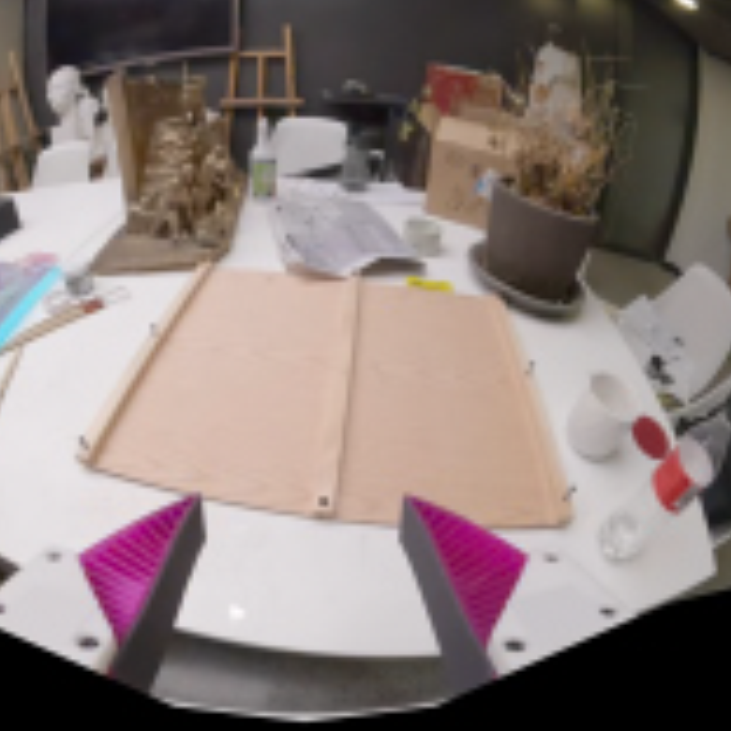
1. Need to know how much deeper the surface at (480,30) is than the large flat brown cardboard sheet at (330,391). Use cm.
I'd say 139.8 cm.
2. How far back from the lens is the easel at (250,86) (cm)?
It's roughly 210.2 cm from the lens.
3. Please give distance of the small white cup at (602,414) from the large flat brown cardboard sheet at (330,391). Use cm.
Around 34.6 cm, point to point.
4. how much behind the white table at (306,555) is the small white cup at (602,414)
Use cm.
8.2 cm, approximately.
5. Find the depth of the surface at (302,484). Use cm.
It's 41.6 cm away.
6. How far back from the surface at (49,527) is the surface at (227,231) along the optical axis (cm)?
47.2 cm behind.
